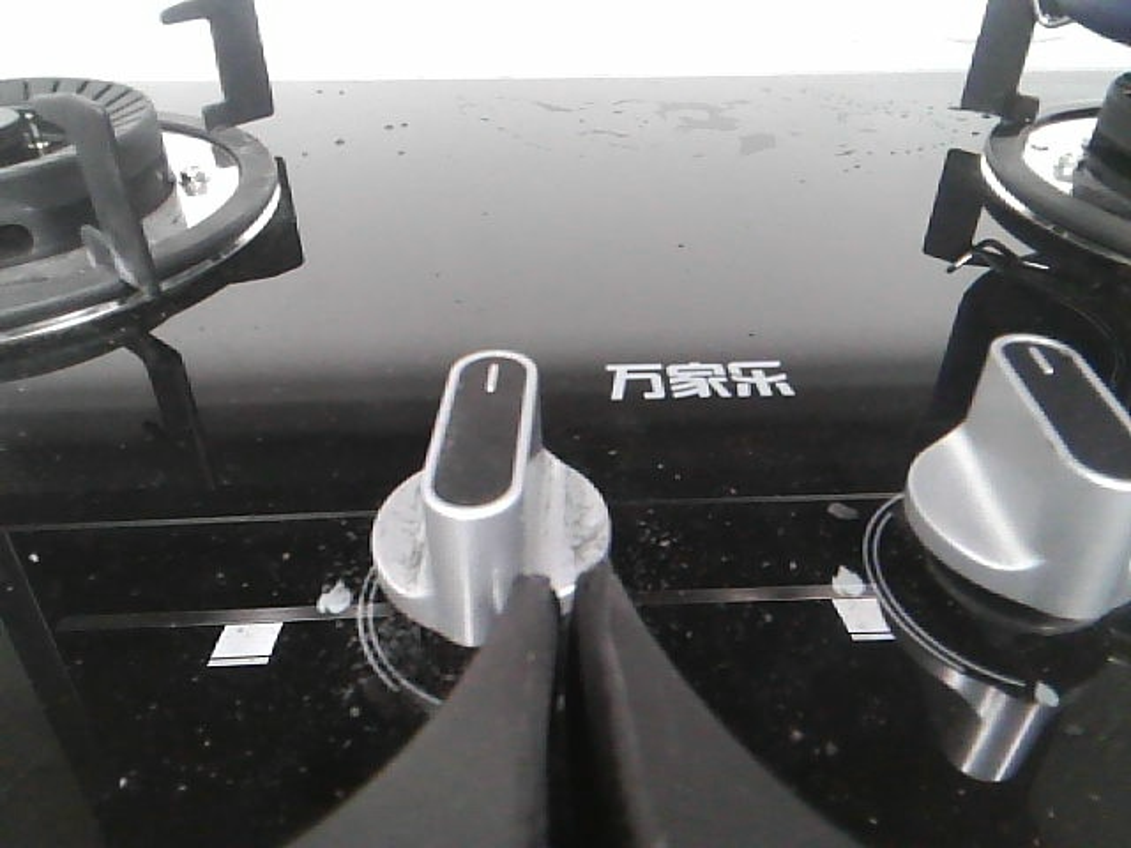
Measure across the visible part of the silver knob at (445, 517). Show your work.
Actual span ≈ 3.8 cm
Edges: (373, 554), (559, 460)
Span in pixels = √((559 - 373)² + (554 - 460)²) = 208 px
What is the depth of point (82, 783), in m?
0.139
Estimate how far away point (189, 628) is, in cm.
16.4
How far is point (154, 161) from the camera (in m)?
0.292
